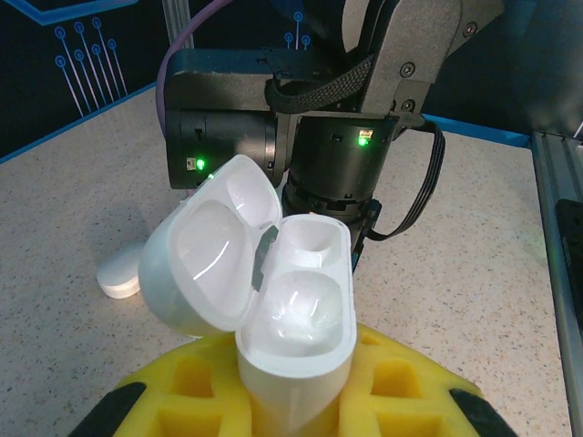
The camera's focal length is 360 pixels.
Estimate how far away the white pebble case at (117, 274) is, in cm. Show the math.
True size: about 4.8 cm
Opposite edges: (115, 298), (121, 248)
Size in pixels = sqrt((121 - 115)^2 + (298 - 248)^2) = 50 px
Depth = focal length * true size / size in pixels = 360 * 4.8 / 50 = 34.6 cm
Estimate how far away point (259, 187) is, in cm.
9.6
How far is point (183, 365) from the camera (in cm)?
6.8
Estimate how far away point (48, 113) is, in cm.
58.0
